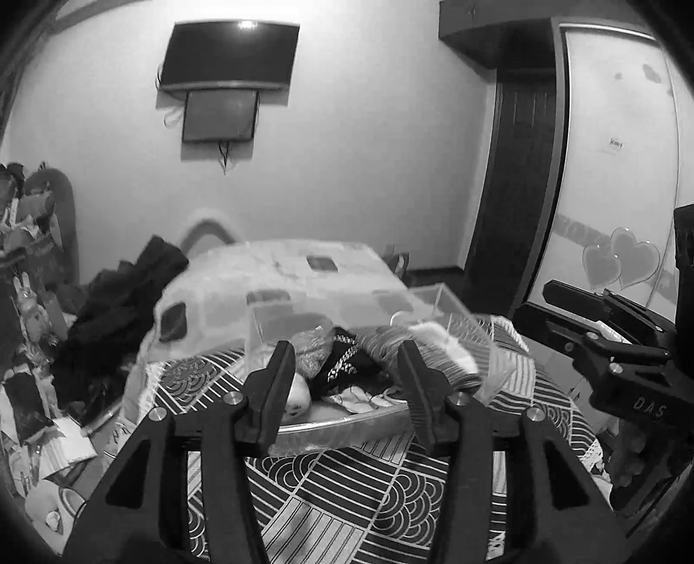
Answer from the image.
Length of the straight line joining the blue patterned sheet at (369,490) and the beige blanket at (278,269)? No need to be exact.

0.63 m

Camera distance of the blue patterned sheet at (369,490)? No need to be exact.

0.18 m

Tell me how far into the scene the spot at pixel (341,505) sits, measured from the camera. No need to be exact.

0.17 m

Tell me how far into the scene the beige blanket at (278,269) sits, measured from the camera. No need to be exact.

0.73 m

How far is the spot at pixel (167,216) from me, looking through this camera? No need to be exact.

1.22 m

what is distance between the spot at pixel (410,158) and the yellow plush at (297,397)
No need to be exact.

1.87 m

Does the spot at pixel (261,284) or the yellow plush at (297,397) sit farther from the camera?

the spot at pixel (261,284)

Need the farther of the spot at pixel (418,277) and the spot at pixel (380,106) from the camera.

the spot at pixel (418,277)

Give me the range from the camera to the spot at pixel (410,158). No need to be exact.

1.73 m

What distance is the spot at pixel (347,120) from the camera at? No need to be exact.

1.43 m

